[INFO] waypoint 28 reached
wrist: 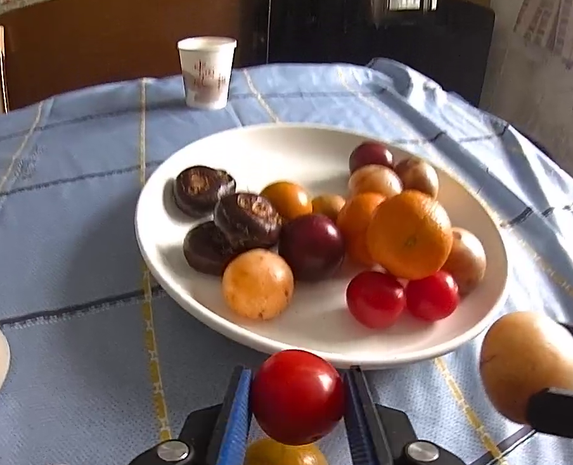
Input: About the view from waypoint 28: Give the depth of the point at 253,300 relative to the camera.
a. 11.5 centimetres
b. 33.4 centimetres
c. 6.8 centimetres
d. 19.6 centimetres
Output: d. 19.6 centimetres
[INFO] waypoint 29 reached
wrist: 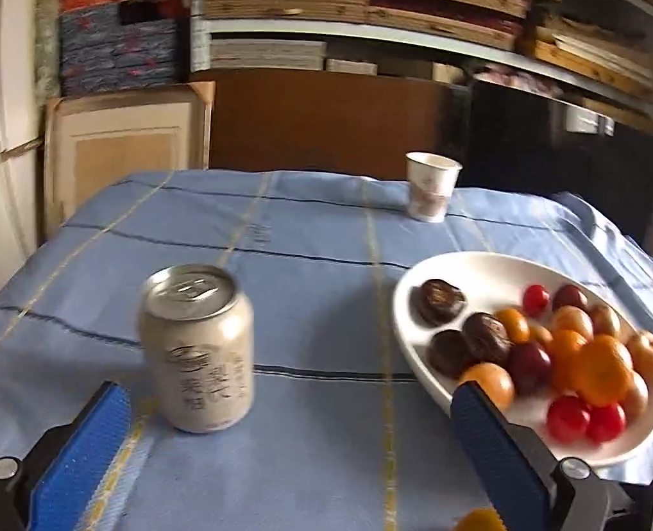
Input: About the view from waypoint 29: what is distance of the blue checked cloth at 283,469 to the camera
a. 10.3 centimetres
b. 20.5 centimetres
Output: b. 20.5 centimetres
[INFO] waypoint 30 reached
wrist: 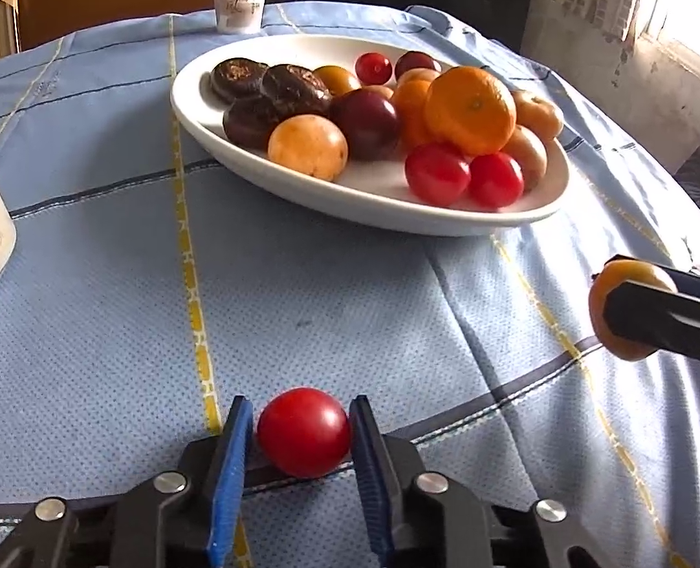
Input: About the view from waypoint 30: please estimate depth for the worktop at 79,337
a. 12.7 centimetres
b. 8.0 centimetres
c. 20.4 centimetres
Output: a. 12.7 centimetres
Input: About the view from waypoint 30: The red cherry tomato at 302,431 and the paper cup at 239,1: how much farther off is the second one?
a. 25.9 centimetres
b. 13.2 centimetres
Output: a. 25.9 centimetres
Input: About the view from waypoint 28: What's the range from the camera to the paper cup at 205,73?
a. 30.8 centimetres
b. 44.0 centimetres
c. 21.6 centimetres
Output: b. 44.0 centimetres
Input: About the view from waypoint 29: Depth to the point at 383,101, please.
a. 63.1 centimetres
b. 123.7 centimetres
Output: b. 123.7 centimetres
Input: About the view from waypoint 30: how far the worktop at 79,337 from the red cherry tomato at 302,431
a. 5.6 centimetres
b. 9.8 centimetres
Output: b. 9.8 centimetres
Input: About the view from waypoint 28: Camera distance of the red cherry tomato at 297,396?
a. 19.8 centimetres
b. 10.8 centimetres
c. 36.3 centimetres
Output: b. 10.8 centimetres
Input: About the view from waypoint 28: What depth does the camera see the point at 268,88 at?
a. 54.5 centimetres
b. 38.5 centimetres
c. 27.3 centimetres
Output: a. 54.5 centimetres
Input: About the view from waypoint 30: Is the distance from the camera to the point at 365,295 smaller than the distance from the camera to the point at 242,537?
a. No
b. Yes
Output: a. No
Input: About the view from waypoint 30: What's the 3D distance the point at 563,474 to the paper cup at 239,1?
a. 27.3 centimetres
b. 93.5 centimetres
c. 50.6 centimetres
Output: c. 50.6 centimetres
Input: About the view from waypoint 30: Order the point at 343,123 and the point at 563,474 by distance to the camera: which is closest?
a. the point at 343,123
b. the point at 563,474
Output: b. the point at 563,474
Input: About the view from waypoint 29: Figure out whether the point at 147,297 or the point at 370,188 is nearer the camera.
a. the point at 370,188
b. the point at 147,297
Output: b. the point at 147,297
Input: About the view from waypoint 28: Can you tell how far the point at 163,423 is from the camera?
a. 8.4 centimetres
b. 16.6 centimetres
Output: b. 16.6 centimetres
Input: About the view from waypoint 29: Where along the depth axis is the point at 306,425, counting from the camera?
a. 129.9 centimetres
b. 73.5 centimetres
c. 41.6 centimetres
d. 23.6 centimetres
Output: d. 23.6 centimetres
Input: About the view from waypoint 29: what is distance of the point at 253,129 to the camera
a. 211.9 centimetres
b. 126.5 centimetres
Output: b. 126.5 centimetres
